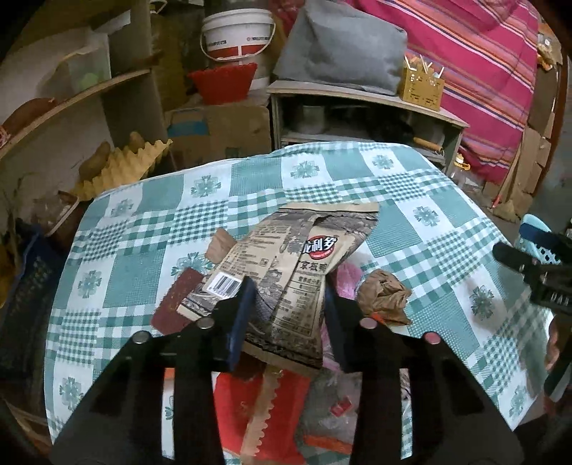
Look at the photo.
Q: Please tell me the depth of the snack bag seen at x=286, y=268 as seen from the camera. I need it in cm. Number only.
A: 12.4
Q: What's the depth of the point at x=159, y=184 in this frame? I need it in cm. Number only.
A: 31.9
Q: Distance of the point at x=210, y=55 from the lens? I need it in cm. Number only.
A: 63.9
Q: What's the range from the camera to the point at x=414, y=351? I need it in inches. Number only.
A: 2.4
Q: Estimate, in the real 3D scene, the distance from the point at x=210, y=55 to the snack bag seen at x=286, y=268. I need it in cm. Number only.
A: 92.1
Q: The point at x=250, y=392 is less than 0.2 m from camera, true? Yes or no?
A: yes
